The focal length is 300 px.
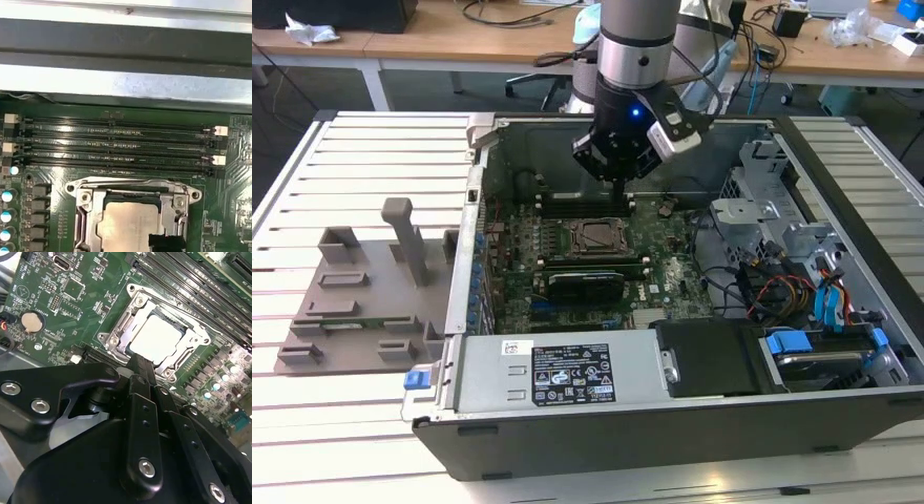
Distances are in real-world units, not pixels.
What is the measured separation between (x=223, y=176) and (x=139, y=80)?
0.152 metres

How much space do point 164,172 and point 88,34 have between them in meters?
0.162

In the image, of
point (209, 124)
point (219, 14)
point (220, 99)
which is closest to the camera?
point (220, 99)

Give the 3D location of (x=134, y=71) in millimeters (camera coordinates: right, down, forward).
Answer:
(2, -14, 79)

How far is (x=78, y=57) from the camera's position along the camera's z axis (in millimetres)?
80

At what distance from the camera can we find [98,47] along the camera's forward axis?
0.080 metres

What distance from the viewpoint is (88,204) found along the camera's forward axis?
0.229m

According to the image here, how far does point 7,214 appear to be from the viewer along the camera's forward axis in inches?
8.90

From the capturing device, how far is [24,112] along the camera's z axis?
0.234 meters

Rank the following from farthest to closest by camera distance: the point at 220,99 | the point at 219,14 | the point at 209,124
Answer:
the point at 219,14, the point at 209,124, the point at 220,99

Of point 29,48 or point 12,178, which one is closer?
point 29,48

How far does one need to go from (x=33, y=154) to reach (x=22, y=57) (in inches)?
6.36

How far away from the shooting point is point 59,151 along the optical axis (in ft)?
0.762

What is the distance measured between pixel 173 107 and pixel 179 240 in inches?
4.05

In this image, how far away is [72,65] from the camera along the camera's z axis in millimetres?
80

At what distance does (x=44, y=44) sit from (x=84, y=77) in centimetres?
1.3

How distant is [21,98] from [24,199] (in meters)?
0.076

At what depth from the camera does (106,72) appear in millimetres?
80

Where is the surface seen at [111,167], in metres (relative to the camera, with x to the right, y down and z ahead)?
(-0.011, 0.031, 0.229)

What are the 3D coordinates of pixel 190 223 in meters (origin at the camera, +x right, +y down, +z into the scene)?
(0.050, 0.075, 0.226)

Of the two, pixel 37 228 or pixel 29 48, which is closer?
pixel 29 48

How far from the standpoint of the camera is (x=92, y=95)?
0.269ft
